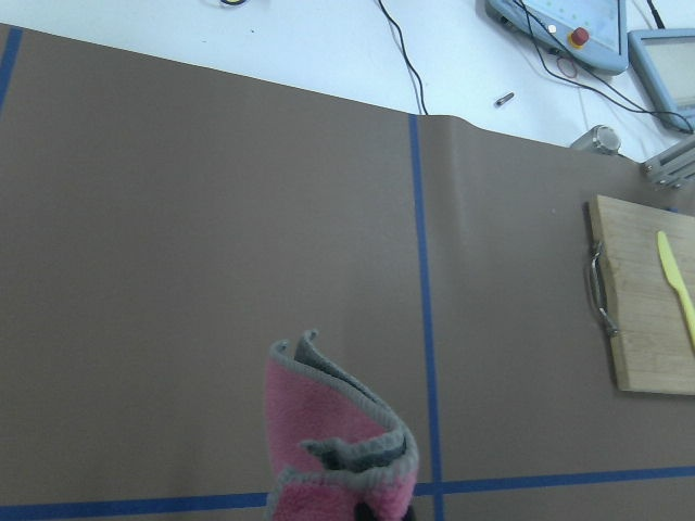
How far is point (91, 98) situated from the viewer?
0.454m

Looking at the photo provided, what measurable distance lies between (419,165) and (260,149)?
0.591ft

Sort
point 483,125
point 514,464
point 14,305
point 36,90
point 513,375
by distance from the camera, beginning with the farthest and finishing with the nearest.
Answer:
point 483,125 → point 513,375 → point 514,464 → point 36,90 → point 14,305

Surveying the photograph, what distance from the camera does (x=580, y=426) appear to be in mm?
529

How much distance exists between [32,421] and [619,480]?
0.547 metres

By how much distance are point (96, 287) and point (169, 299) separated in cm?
5.7

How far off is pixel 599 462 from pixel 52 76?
25.51 inches

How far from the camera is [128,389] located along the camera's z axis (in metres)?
0.387

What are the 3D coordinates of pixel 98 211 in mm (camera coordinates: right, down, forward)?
(-210, -44, 424)

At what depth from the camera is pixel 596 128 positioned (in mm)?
799

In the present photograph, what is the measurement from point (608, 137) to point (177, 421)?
74.9cm

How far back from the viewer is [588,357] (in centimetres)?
56.3

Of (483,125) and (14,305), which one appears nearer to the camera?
(14,305)

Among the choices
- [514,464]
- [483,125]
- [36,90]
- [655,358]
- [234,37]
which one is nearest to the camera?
[36,90]

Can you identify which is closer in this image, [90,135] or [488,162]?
[90,135]

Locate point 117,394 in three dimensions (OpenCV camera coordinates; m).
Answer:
(-0.175, 0.100, 0.384)

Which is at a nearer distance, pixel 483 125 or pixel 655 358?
pixel 655 358

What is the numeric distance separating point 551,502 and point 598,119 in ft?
2.205

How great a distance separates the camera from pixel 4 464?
34.4 centimetres

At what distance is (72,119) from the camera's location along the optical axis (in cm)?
44.1

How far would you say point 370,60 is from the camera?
739 mm

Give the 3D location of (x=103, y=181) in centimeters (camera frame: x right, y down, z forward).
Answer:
(-21.0, -7.0, 43.3)

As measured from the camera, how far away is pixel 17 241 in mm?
394
